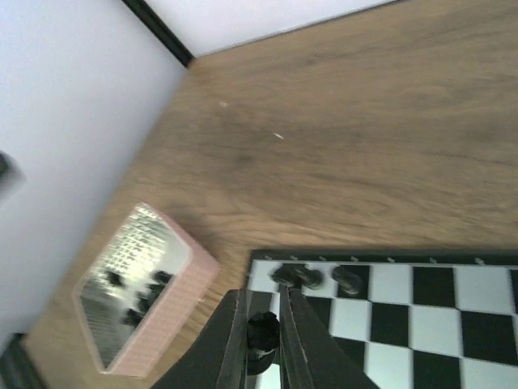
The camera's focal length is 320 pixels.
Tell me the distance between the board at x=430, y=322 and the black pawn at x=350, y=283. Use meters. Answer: About 0.064 meters
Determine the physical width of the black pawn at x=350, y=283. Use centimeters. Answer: About 1.7 centimeters
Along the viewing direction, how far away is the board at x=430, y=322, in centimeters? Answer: About 23.2 centimeters
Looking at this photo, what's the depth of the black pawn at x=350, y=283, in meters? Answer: About 0.264 meters
